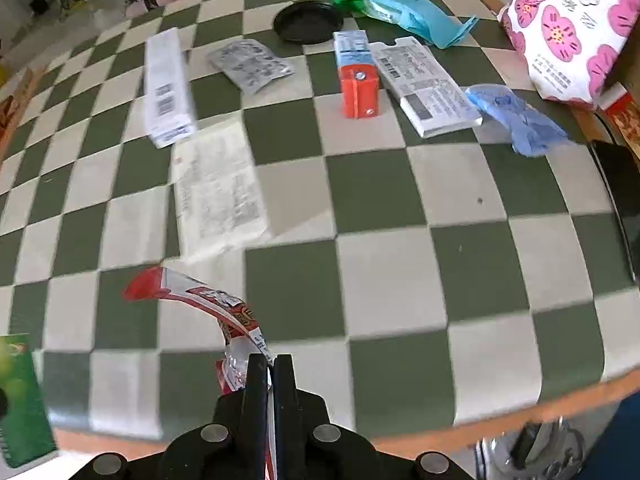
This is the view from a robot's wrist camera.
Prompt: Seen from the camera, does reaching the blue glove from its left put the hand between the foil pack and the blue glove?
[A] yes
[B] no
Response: A

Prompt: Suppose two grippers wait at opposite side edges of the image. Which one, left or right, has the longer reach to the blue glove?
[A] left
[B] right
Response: A

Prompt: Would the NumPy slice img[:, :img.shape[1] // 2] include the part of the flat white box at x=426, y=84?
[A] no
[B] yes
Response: A

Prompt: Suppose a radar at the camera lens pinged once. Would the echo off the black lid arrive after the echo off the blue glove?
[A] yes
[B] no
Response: A

